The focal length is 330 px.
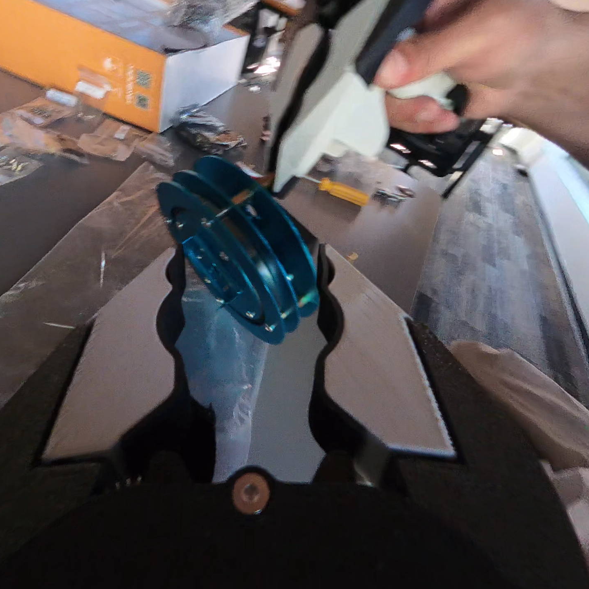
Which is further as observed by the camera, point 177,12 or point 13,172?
point 177,12

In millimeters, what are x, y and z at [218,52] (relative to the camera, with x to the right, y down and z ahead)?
(-117, -365, 468)

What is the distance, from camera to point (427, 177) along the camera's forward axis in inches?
112.57

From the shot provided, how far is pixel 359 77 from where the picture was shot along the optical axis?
0.153m

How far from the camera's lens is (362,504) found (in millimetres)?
54

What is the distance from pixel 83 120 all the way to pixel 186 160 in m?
0.124

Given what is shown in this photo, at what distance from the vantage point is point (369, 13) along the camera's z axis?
0.153 meters

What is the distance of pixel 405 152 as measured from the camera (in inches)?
85.83

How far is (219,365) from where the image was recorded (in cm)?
22.3

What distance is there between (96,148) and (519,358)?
0.584 metres

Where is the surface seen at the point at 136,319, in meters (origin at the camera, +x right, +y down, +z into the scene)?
(-0.044, 0.006, 0.087)

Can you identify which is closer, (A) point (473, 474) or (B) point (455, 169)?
(A) point (473, 474)

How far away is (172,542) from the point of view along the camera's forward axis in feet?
0.152

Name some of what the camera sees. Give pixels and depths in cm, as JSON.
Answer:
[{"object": "orange box", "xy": [40, 48], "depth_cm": 33.1}, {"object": "yellow-handled screwdriver", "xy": [344, 191], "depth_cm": 45.0}]

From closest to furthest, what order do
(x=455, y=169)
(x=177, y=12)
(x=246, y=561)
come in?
(x=246, y=561)
(x=177, y=12)
(x=455, y=169)

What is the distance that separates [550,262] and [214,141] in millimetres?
3109

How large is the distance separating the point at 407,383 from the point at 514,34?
0.209 metres

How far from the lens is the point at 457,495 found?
0.199 feet
